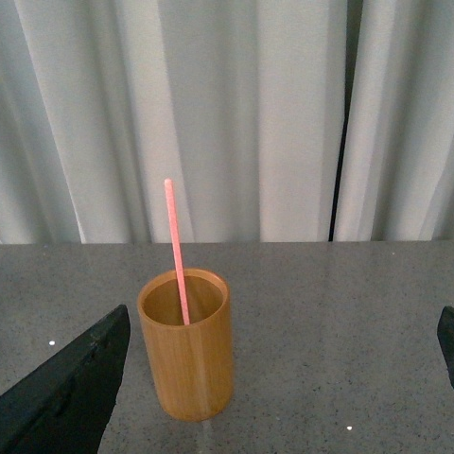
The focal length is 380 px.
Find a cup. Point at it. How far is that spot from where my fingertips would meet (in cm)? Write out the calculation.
Where the fingertips would meet: pixel (275, 316), depth ≈ 10.0 cm
Cup: pixel (189, 355), depth ≈ 31.4 cm
Ahead = object depth - fingertip depth = 31.4 - 10.0 = 21.4 cm
Right of the fingertips ≈ -5.5 cm
Down from the fingertips ≈ 8.1 cm
Straight-line distance = √(ahead² + right² + down²) = √(21.4² + (-5.5)² + 8.1²) = 23.5 cm
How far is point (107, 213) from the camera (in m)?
0.629
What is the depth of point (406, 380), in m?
0.406
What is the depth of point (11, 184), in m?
0.611
